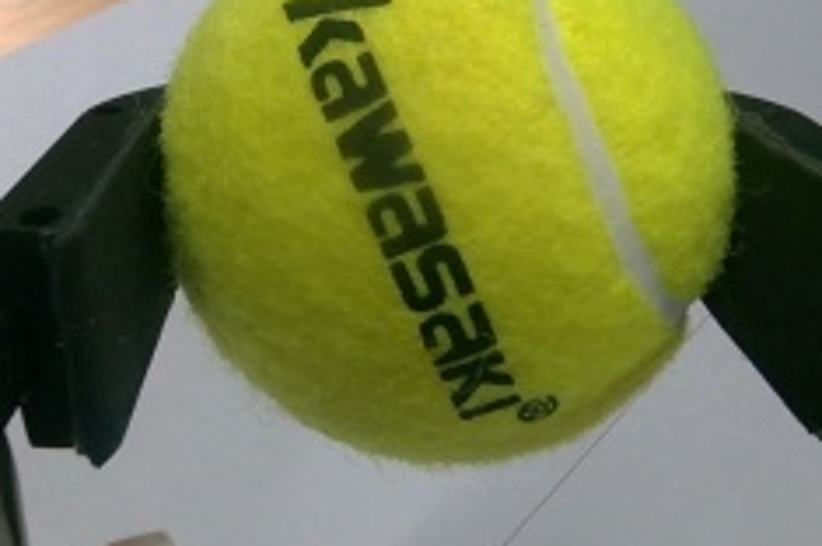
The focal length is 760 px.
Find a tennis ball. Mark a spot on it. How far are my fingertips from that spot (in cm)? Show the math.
Where the fingertips would meet: pixel (418, 174), depth ≈ 10.8 cm
Tennis ball: pixel (449, 141), depth ≈ 7.6 cm
Ahead = object depth - fingertip depth = 7.6 - 10.8 = -3.2 cm
Right of the fingertips ≈ 0.2 cm
Down from the fingertips ≈ -0.2 cm
Total distance = √(ahead² + right² + down²) = √((-3.2)² + 0.2² + (-0.2)²) = 3.2 cm
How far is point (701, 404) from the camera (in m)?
0.273
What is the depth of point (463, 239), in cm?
7.8
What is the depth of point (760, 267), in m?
0.095
